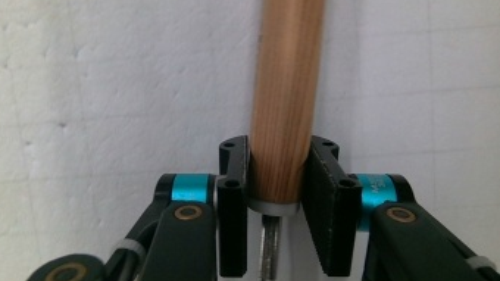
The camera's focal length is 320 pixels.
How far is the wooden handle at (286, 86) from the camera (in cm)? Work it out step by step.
Physical span: about 1.5 cm
Endpoints: (256, 83), (315, 89)
Span in the image = sqrt((315 - 256)^2 + (89 - 83)^2) = 59 px
Depth = focal length * physical span / span in the image = 320 * 1.5 / 59 = 8.1 cm
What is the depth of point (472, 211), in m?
0.106
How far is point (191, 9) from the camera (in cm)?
10.3
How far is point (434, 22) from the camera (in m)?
0.102
